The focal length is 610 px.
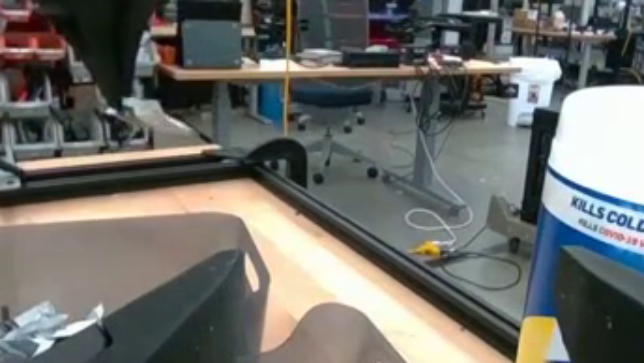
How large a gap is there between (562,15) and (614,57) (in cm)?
51.9

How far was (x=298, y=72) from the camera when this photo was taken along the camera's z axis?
2470mm

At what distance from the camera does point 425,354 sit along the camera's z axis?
439mm

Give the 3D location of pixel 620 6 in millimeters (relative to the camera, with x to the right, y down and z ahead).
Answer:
(2340, -1372, 4612)

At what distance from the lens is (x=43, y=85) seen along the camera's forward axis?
2.239 m

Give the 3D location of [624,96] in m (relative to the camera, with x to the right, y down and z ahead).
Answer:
(0.124, -0.035, 0.242)

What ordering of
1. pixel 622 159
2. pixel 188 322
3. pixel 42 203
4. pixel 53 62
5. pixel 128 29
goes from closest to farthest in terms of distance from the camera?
1. pixel 188 322
2. pixel 622 159
3. pixel 128 29
4. pixel 42 203
5. pixel 53 62

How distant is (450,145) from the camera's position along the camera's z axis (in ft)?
13.163

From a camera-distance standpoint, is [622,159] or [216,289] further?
[622,159]

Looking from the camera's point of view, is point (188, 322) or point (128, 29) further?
point (128, 29)

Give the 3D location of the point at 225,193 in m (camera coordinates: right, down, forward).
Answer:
(-0.114, 0.014, 0.722)

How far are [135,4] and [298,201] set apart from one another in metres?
0.350

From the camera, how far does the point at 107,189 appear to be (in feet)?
2.384

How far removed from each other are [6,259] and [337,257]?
0.934 feet

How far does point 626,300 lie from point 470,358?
0.380 metres

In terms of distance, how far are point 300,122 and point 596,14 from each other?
255.0 cm

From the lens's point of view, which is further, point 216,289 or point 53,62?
point 53,62

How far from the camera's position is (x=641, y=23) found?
4515 mm

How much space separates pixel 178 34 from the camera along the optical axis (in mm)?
2235

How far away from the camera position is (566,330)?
0.100 meters

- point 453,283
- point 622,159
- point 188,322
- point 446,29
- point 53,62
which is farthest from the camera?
point 446,29

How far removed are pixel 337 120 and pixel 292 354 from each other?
3788 millimetres

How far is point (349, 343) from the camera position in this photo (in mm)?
360
